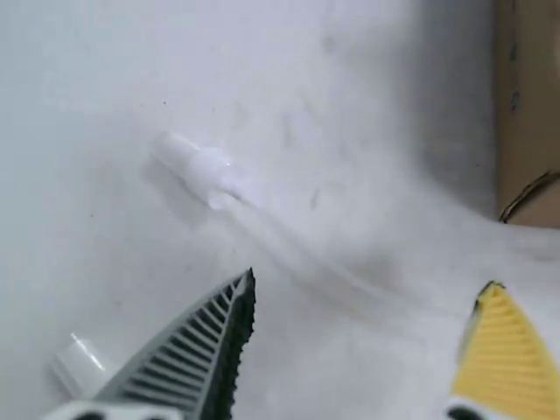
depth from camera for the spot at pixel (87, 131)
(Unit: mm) 197 mm
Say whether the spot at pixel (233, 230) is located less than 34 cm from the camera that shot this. yes
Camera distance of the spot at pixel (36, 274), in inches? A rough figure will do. 7 in
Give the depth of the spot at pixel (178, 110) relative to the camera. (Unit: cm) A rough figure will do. 19 cm
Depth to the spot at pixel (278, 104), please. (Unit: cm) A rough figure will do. 19 cm
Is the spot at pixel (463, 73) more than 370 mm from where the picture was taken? no
